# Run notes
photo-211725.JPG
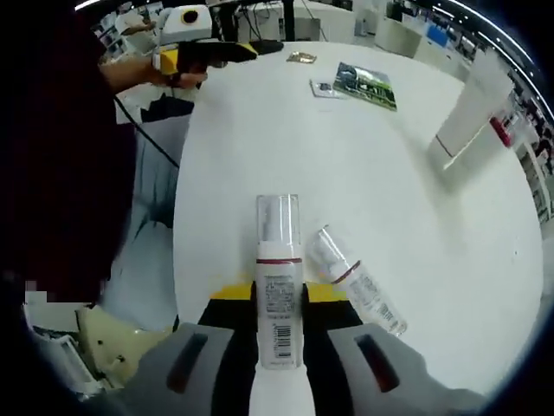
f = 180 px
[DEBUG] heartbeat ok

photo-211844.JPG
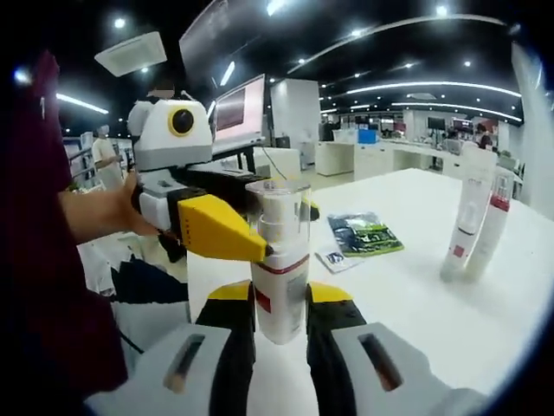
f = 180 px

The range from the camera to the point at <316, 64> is 339 cm.
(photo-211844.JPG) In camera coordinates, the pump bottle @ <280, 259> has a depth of 9 cm.
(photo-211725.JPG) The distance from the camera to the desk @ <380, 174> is 19 cm.
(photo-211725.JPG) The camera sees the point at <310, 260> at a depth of 16 cm.
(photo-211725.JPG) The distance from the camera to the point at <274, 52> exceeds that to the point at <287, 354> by 26 cm.
